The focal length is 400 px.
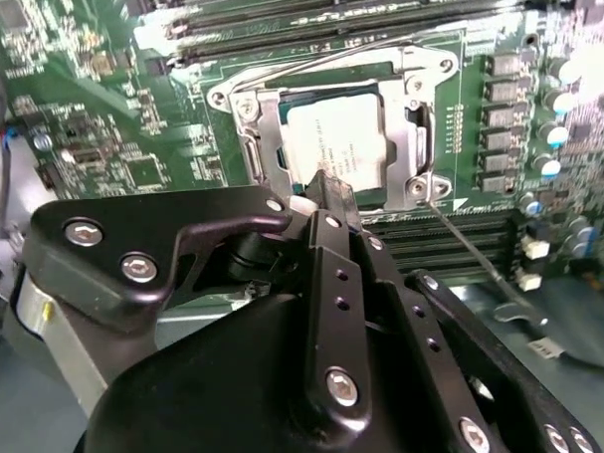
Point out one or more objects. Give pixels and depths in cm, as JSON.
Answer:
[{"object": "cpu", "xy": [352, 140], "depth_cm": 16.7}, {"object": "socket", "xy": [250, 132], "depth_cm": 17.2}]

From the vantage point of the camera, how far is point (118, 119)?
175mm

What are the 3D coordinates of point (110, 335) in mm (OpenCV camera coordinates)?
(-34, 19, 69)

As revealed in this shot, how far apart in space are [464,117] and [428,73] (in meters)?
0.03

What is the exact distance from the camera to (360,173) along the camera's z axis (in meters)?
0.17

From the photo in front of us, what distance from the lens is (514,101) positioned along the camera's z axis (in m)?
0.16

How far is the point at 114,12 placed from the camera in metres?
0.15

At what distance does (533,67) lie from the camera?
0.509 ft

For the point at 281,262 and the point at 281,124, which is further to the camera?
the point at 281,124

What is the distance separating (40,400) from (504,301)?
24.6cm

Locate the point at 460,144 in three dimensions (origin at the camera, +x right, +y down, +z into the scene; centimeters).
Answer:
(7.0, -3.6, 17.4)

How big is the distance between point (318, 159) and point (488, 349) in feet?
0.34

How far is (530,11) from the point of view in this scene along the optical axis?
145mm

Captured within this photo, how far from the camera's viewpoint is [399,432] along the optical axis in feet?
0.22

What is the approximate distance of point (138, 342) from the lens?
70 millimetres

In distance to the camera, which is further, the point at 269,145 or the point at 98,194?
the point at 98,194

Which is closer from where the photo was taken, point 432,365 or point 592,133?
point 432,365

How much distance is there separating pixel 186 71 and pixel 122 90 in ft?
0.10
